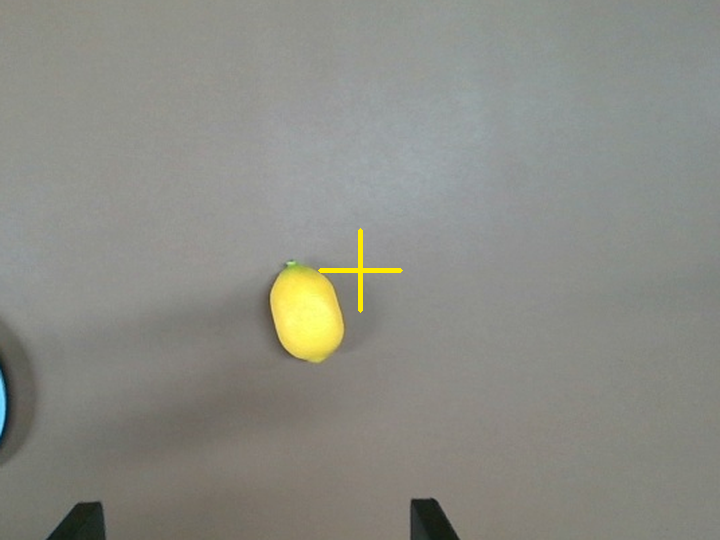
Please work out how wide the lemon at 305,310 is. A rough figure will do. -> 0.06 meters.
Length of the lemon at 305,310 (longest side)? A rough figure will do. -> 0.09 meters.
